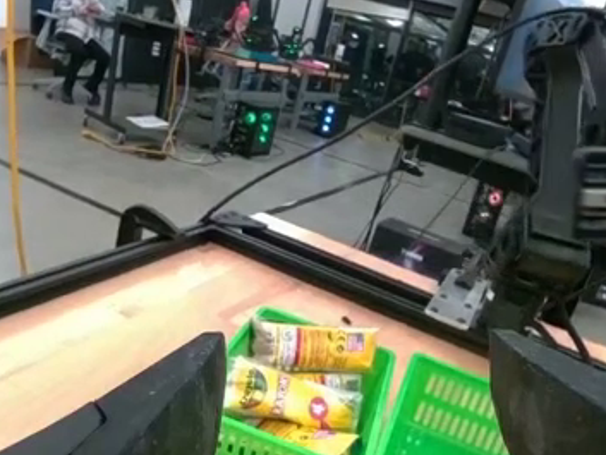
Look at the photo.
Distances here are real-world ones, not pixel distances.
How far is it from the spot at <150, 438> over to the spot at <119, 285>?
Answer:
50.1cm
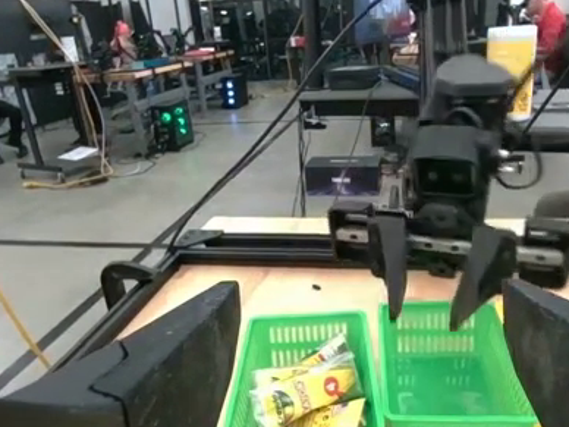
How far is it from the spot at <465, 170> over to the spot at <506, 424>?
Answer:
18.1cm
